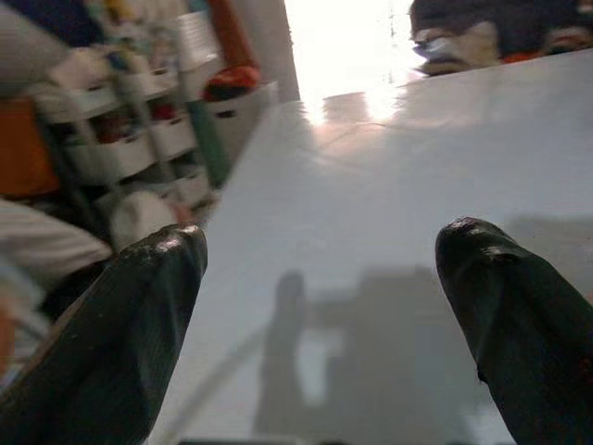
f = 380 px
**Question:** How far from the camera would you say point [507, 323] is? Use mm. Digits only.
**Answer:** 71

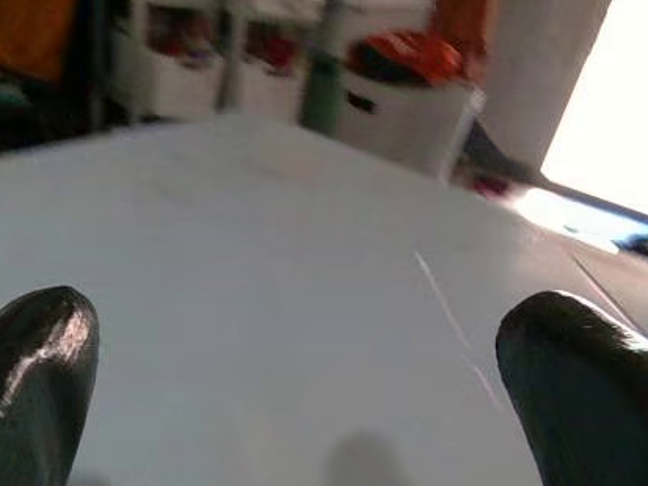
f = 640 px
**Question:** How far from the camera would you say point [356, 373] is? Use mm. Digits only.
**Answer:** 274

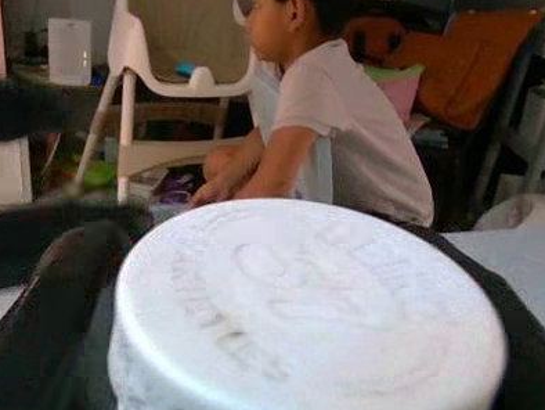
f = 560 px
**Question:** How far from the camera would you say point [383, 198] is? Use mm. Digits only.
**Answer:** 1065

